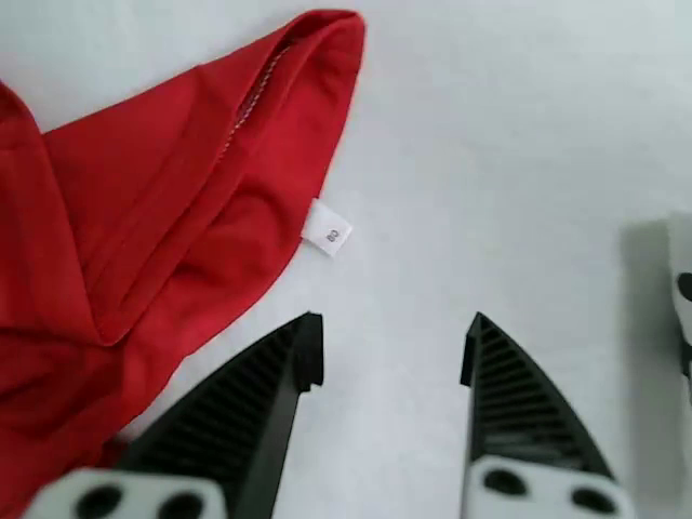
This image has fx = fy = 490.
Compute the depth of the spot at column 425, row 452 in camera coordinates. Use a full sentence. The camera depth at the spot at column 425, row 452 is 7.9 in.
What's the z-distance of the spot at column 298, row 235 from the camera? Use a full sentence. Measured from the camera, the spot at column 298, row 235 is 7.1 in away.
Tell me the distance from the viewpoint to the spot at column 442, row 479. Use a full sentence. The distance between the lens and the spot at column 442, row 479 is 8.0 in.
